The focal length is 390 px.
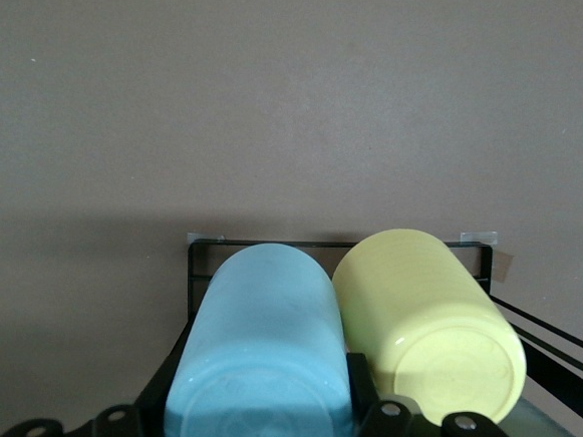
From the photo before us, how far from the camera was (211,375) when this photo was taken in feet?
0.354

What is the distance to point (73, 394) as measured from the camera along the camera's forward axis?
296mm

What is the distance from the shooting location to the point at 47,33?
10.38 inches

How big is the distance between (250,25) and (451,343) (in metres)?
0.241

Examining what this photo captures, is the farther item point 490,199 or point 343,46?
point 490,199

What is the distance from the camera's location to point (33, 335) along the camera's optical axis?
288mm

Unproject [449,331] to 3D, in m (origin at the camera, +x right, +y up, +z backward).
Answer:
(0.057, -0.041, -0.140)

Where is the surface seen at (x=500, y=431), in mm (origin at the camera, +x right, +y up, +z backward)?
(54, -56, -100)

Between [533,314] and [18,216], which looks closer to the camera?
[18,216]

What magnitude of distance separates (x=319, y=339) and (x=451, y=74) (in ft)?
0.809

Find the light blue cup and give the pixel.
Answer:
[258, 365]

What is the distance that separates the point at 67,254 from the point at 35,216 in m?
0.034

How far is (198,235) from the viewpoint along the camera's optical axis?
11.36 inches

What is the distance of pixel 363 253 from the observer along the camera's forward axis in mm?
194

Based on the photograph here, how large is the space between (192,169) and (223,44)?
0.298 feet

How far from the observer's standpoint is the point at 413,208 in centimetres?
29.9

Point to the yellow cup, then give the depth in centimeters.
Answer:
(422, 324), 14.1 centimeters

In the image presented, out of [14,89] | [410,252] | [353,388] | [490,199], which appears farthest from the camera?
[490,199]

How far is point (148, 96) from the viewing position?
0.274m
